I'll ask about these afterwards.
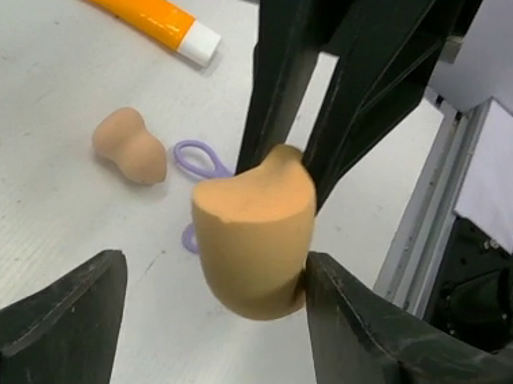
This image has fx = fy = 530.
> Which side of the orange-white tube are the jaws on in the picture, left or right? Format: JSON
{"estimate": "right"}
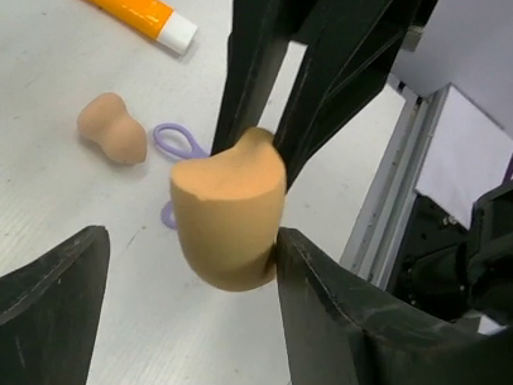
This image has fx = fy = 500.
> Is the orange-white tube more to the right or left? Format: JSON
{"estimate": "left"}
